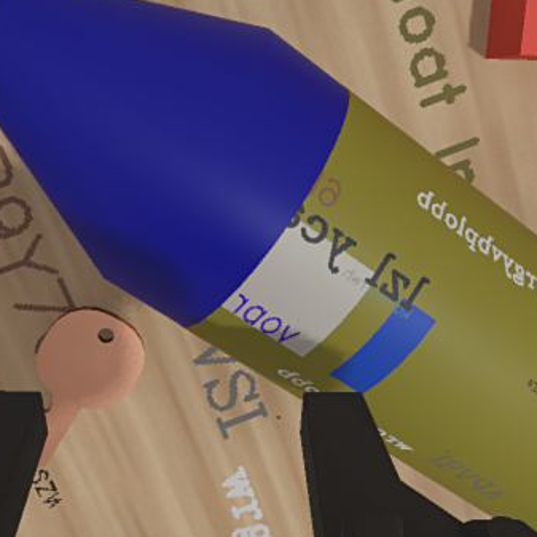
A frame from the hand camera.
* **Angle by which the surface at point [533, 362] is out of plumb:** 79 degrees
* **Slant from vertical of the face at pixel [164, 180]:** 65 degrees
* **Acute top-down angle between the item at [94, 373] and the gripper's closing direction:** 58 degrees
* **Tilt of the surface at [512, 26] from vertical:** 0 degrees
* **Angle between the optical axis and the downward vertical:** 17 degrees
